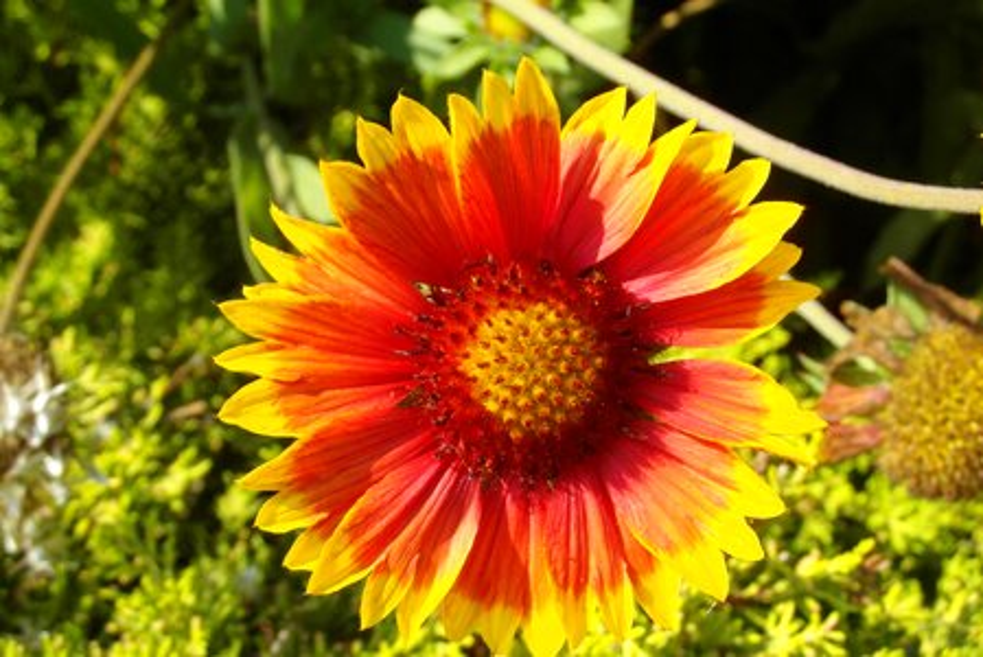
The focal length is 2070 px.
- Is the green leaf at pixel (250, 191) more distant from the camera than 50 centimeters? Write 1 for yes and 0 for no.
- 0
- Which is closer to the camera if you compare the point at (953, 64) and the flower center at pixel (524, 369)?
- Pretty sure it's the flower center at pixel (524, 369).
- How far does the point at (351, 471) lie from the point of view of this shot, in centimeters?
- Looks like 25.6 centimeters.
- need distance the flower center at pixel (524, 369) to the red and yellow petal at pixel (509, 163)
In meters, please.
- 0.028 meters
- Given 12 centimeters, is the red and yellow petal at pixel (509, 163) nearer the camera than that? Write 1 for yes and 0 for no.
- 0
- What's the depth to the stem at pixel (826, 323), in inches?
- Around 10.8 inches.
